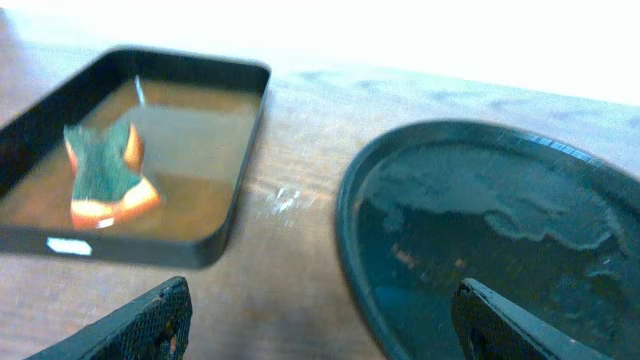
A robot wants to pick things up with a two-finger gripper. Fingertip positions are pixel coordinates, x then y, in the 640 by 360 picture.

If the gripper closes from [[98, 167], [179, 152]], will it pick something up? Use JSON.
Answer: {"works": false, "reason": "finger_hits_object"}

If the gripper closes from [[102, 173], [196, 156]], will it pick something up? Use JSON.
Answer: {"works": false, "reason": "finger_hits_object"}

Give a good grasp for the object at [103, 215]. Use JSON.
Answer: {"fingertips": [[65, 188], [154, 169]]}

